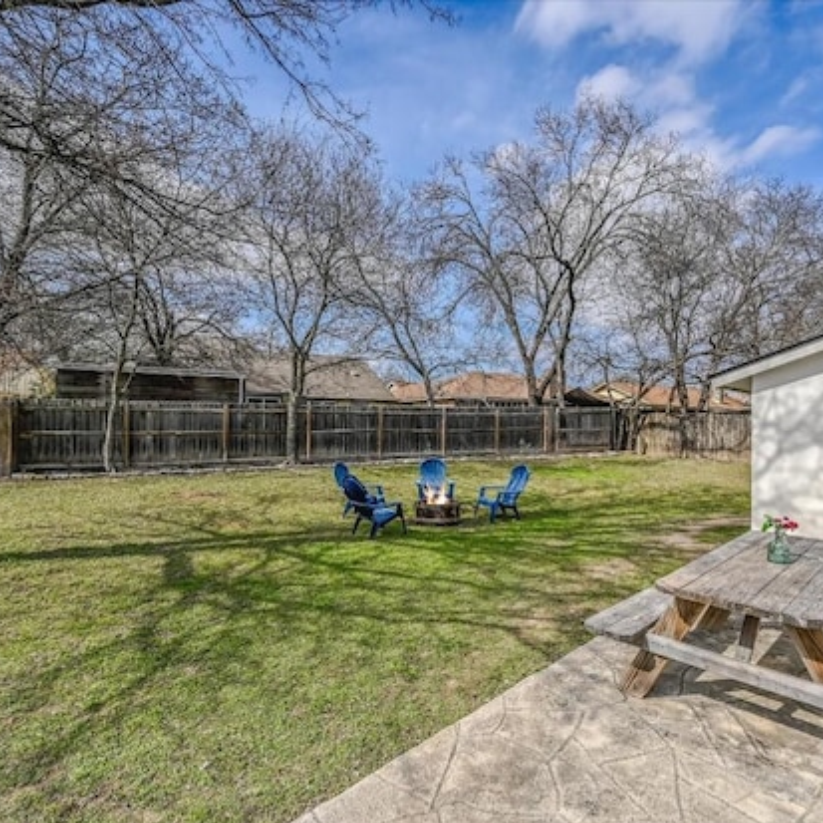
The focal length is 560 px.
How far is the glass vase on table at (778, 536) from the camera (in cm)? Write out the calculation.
Edges: (779, 515), (779, 564)
True size ≈ 29.2 cm
Apparent size = 564 - 515 = 49 px
Distance = focal length × true size / apparent size = 560 × 29.2 / 49 = 333.7 cm
